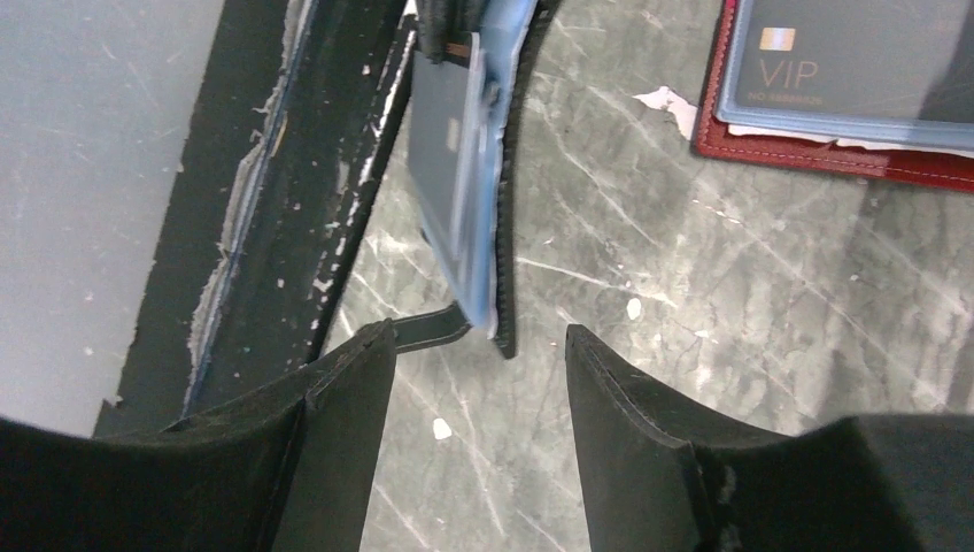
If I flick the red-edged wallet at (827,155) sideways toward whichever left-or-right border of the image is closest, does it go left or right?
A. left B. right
B
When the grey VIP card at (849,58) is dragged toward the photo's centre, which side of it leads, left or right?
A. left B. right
A
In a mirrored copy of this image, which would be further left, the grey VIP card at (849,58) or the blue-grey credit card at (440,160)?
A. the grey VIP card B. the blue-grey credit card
A
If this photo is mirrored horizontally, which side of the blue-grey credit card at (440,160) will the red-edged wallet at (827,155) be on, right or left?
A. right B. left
B
